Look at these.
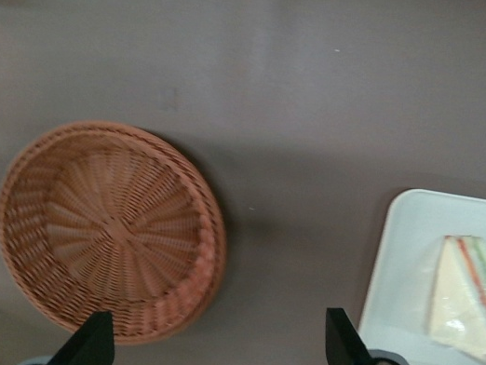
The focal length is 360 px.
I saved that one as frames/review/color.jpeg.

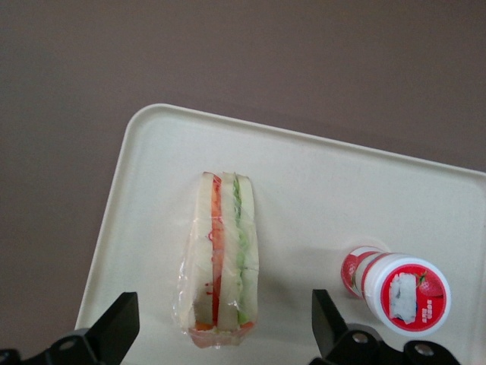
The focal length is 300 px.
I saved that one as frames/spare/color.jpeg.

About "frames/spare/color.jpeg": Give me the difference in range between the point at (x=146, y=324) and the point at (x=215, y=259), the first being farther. 7.9 cm
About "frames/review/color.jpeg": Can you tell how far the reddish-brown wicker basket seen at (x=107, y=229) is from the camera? 48.4 cm
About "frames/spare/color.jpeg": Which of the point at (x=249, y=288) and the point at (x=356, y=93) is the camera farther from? The point at (x=356, y=93)
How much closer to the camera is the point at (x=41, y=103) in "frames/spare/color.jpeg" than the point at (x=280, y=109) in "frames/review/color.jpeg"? 15.3 cm
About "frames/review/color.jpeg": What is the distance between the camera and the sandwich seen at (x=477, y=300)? 40.5 cm
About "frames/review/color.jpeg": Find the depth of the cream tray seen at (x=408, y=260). 47.1 cm
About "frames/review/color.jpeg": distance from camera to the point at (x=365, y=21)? 41.6 cm
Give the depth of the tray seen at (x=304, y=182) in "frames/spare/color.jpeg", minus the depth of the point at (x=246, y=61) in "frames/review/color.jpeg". -15.3 cm
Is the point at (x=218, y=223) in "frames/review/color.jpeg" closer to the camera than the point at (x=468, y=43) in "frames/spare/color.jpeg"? Nope
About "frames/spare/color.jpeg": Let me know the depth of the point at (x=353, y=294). 27.5 cm
